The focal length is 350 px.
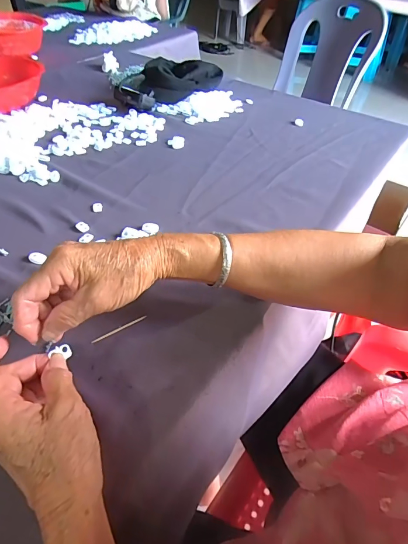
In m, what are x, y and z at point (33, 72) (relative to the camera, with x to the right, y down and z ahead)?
(-0.377, -0.440, 0.742)

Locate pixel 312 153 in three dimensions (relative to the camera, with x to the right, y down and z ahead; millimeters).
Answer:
(206, -225, 648)

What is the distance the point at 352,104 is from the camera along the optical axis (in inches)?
87.46

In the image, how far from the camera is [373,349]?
420 millimetres

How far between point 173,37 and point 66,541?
153.5 cm

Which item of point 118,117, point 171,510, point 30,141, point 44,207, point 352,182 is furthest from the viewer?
point 118,117

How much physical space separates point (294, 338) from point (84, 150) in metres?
0.495

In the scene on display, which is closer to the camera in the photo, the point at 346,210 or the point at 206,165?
the point at 346,210

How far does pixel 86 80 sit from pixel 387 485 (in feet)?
3.407

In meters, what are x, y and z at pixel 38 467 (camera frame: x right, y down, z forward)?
(-0.107, 0.125, 0.227)

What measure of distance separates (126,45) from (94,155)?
80.5 centimetres

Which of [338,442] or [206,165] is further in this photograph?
[206,165]

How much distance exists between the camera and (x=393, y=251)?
30.8cm

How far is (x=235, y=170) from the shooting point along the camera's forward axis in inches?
23.86

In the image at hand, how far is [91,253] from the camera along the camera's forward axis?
0.281 meters

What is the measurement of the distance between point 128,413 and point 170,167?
1.382ft

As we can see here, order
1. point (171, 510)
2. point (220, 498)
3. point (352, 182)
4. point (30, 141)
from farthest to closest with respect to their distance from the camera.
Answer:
point (30, 141)
point (352, 182)
point (220, 498)
point (171, 510)

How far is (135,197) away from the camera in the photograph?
53.1 cm

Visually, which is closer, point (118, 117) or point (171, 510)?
point (171, 510)

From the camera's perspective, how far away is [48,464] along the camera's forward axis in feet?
0.748

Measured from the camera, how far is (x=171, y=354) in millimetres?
355

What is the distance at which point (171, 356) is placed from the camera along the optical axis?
0.354 m

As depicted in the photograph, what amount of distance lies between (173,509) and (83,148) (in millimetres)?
578
